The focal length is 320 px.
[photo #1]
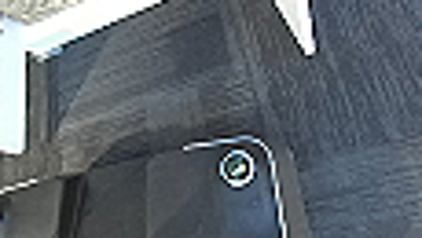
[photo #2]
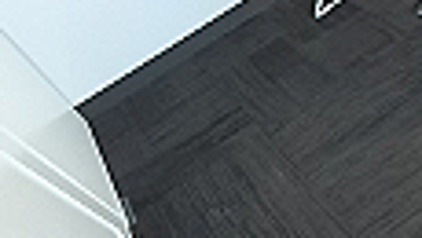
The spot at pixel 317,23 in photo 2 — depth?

The camera is 1.351 m from the spot at pixel 317,23 in photo 2.

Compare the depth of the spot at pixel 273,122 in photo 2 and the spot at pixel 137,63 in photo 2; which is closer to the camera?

The spot at pixel 273,122 in photo 2 is closest.

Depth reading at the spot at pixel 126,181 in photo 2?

1.121 m or so.

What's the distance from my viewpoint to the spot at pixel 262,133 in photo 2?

Around 1.111 m.

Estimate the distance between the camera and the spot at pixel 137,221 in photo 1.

Estimated at 0.582 m.

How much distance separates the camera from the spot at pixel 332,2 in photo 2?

It's about 1.407 m away.

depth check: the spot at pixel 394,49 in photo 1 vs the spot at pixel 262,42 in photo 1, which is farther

the spot at pixel 262,42 in photo 1

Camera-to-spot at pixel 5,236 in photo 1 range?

About 0.640 m.

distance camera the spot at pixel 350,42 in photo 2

About 1.257 m.

